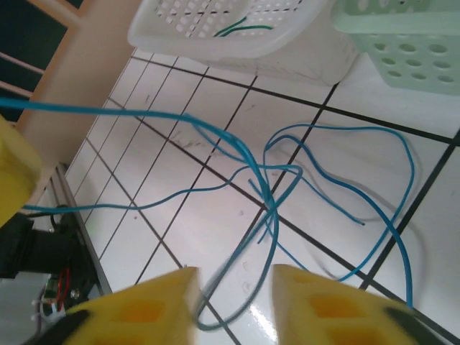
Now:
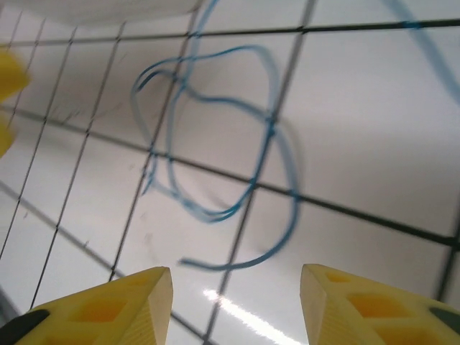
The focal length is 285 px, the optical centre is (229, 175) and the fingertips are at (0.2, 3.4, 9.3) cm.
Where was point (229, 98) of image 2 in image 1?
[355, 183]
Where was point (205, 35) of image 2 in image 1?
[342, 113]
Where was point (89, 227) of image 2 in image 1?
[190, 252]
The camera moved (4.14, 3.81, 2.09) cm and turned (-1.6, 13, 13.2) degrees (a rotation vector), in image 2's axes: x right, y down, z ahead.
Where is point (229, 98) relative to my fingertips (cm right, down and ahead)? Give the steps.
Match in image 1: (355, 183)
Lens distortion: small
Without the rotation = (355, 183) rotated by (1.6, -13, -13.2) degrees = (282, 155)
Disparity in y = 155 - 98 = 57 px
Pixels from centre = 155 - 175 = -20 px
Depth = (focal length * move down - pixels from centre * move ahead) / disparity = (285 * 3.81 - (-20) * 2.09) / 57 = (1085.85 - (-41.8)) / 57 = 1127.65 / 57 = 19.8 cm
Right of the camera = (x - centre x) * depth / focal length = (229 - 229) * 19.8 / 285 = 0.0 cm
Down from the camera = (y - centre y) * depth / focal length = (98 - 175) * 19.8 / 285 = -5.3 cm
Offset = (right, down, depth) - fingertips = (0.0, -5.3, 19.8) - (0.2, 3.4, 9.3) = (-0.2, -8.7, 10.5) cm
Between the fingers? no
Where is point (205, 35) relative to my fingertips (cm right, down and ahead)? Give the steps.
Match in image 1: (342, 113)
Lens distortion: small
Without the rotation = (342, 113) rotated by (1.6, -13, -13.2) degrees = (256, 92)
Disparity in y = 92 - 35 = 57 px
Pixels from centre = 92 - 175 = -83 px
Depth = (focal length * move down - pixels from centre * move ahead) / disparity = (285 * 3.81 - (-83) * 2.09) / 57 = (1085.85 - (-173.47)) / 57 = 1259.32 / 57 = 22.1 cm
Right of the camera = (x - centre x) * depth / focal length = (205 - 229) * 22.1 / 285 = -1.9 cm
Down from the camera = (y - centre y) * depth / focal length = (35 - 175) * 22.1 / 285 = -10.9 cm
Offset = (right, down, depth) - fingertips = (-1.9, -10.9, 22.1) - (0.2, 3.4, 9.3) = (-2.1, -14.3, 12.8) cm
Between the fingers? no
